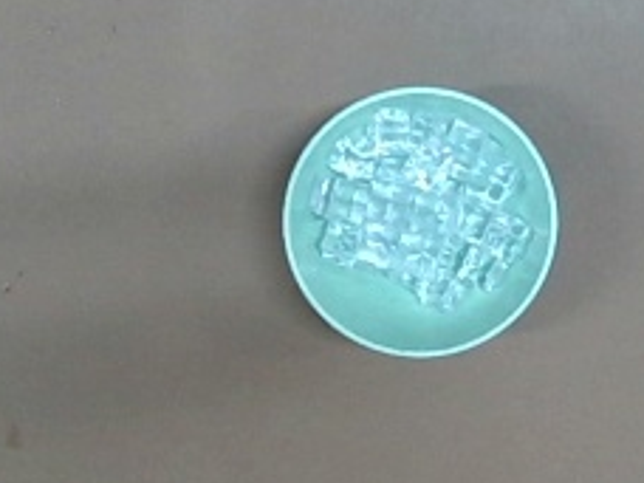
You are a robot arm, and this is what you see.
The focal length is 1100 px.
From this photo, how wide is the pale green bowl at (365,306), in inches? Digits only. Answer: 5.3
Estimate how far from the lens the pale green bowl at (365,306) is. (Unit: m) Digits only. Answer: 0.566
